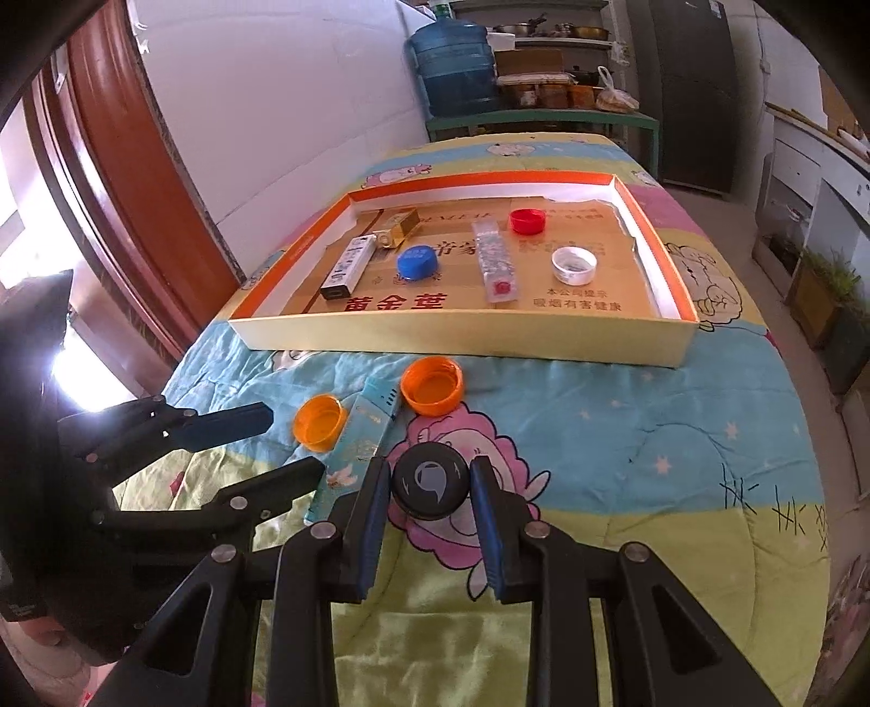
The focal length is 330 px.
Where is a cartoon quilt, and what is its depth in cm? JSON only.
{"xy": [696, 462], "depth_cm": 11.4}
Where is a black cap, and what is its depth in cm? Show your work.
Pixel: (430, 477)
Edges: (430, 442), (430, 520)
Size in pixels = 520 - 442 = 78 px
Real size ≈ 2.8 cm
Depth = focal length * real size / size in pixels = 330 * 2.8 / 78 = 11.8 cm
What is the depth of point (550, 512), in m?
0.121
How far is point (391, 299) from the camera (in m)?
0.229
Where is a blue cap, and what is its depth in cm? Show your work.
Pixel: (418, 264)
Edges: (397, 269), (437, 256)
Size in pixels = sqrt((437 - 397)^2 + (269 - 256)^2) = 42 px
Real size ≈ 3.0 cm
Depth = focal length * real size / size in pixels = 330 * 3.0 / 42 = 23.6 cm
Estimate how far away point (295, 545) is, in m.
0.069
